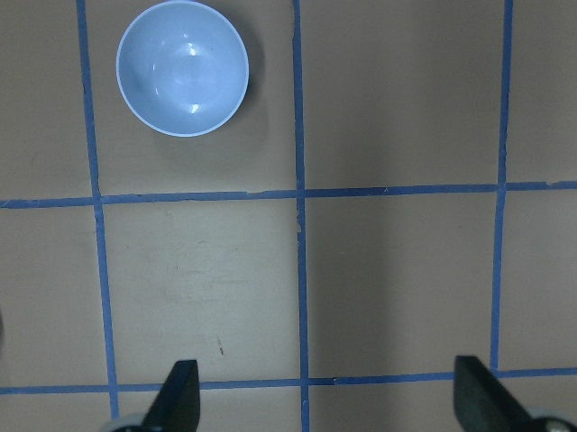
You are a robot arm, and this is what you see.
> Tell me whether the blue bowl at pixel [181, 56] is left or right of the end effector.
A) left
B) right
A
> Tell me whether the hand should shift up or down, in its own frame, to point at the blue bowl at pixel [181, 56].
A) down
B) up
B
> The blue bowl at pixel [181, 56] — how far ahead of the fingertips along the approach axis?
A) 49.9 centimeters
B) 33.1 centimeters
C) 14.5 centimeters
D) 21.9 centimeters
B
